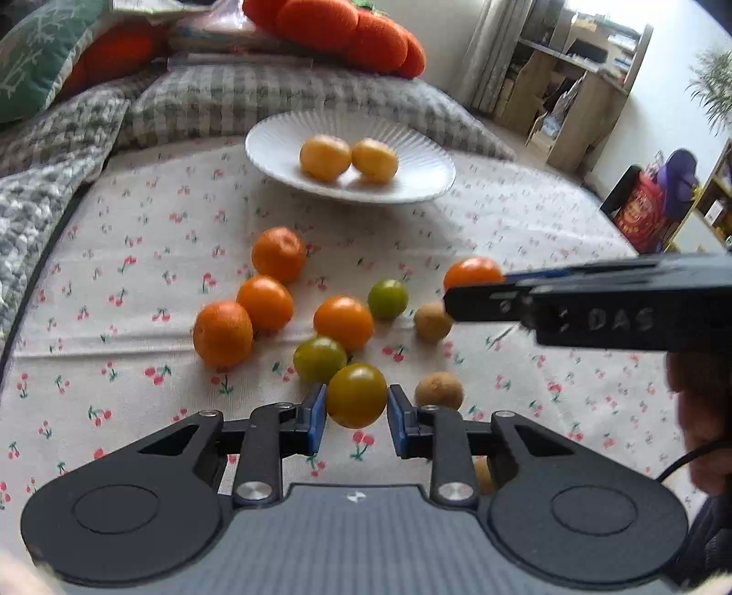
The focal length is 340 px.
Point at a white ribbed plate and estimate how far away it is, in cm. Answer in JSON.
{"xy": [425, 174], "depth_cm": 33.0}
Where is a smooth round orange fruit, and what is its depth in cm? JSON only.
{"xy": [344, 319], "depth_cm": 20.2}
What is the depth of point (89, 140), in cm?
26.6
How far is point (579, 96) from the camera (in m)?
1.310
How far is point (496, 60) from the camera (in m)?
1.702
